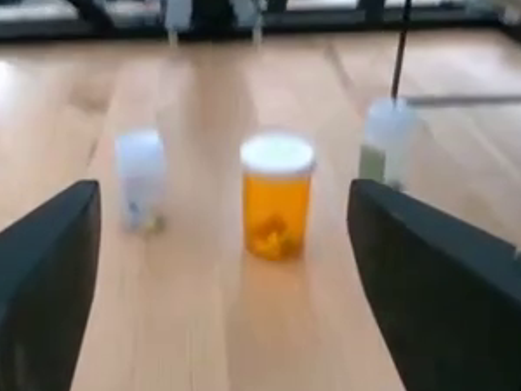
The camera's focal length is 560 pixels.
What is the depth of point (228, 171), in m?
0.44
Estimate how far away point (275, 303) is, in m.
0.31
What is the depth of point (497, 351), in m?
0.07
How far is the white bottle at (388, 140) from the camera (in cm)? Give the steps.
Actual size ≈ 3.3 cm
Edges: (363, 136), (411, 145)
Apparent size = sqrt((411 - 363)^2 + (145 - 136)^2) = 49 px
Distance from the camera = focal length * actual size / apparent size = 560 * 3.3 / 49 = 37.7 cm
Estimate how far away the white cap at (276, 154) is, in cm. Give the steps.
Actual size ≈ 4.3 cm
Edges: (240, 154), (315, 154)
Apparent size = 315 - 240 = 75 px
Distance from the camera = focal length * actual size / apparent size = 560 * 4.3 / 75 = 32.1 cm
